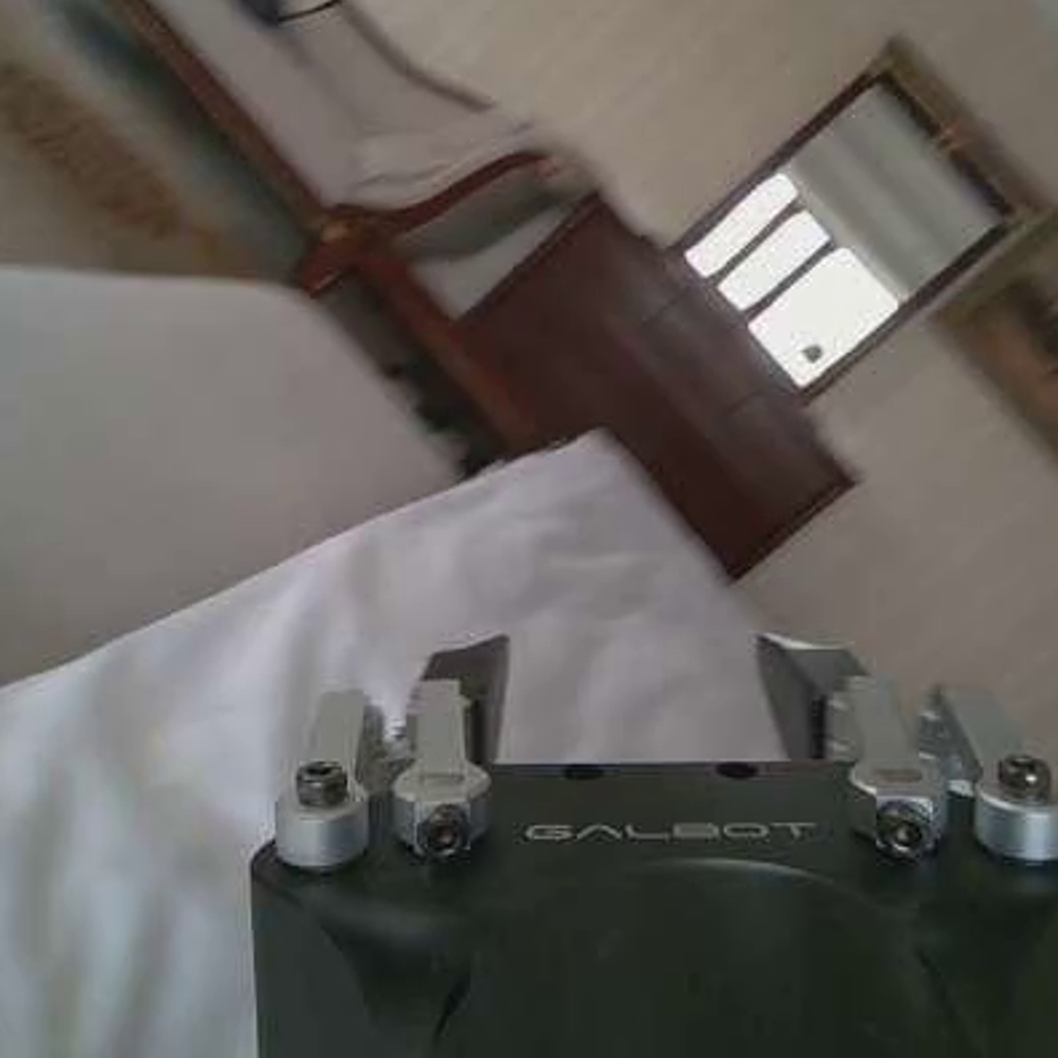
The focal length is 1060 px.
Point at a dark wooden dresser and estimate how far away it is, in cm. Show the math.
Location: (605, 335)
Edge pixels: (531, 261), (787, 533)
Size in the image = sqrt((787 - 531)^2 + (533 - 261)^2) = 374 px
Actual size ≈ 111.6 cm
Distance from the camera = focal length * actual size / size in the image = 1060 * 111.6 / 374 = 316.3 cm
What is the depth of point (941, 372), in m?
3.479
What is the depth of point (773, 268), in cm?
349.8
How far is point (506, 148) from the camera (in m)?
2.902
